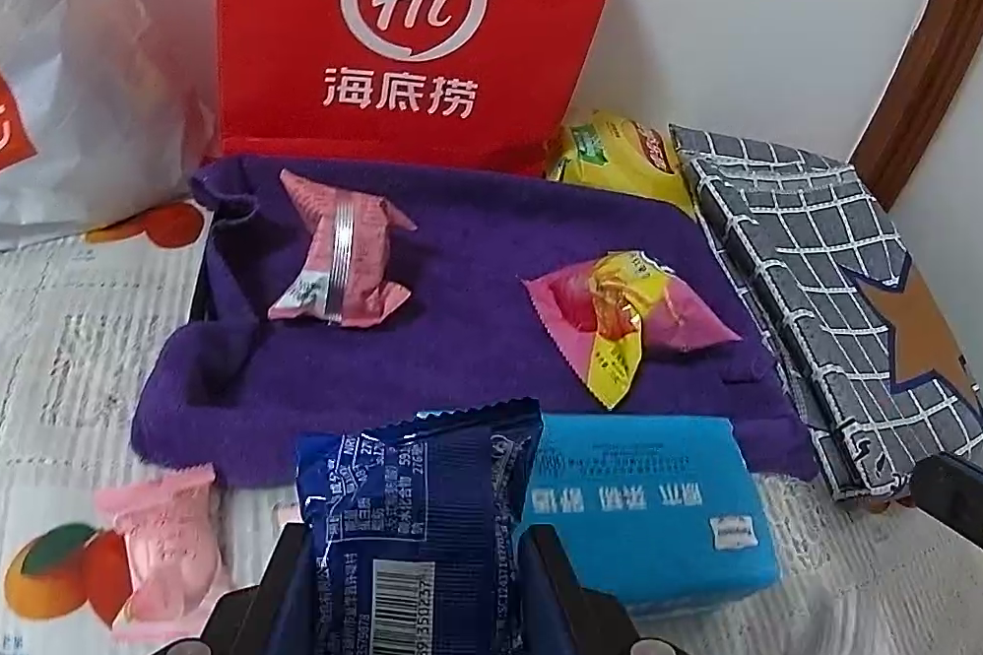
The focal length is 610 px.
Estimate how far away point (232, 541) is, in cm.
25.2
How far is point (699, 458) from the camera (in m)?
0.245
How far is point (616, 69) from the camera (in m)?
0.459
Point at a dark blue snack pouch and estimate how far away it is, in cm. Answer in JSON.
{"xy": [409, 509], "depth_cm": 11.2}
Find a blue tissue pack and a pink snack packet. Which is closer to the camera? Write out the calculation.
Blue tissue pack: pixel (650, 500), depth ≈ 22.8 cm
Pink snack packet: pixel (343, 287), depth ≈ 30.4 cm
Compare the depths: 22.8 < 30.4
Answer: blue tissue pack
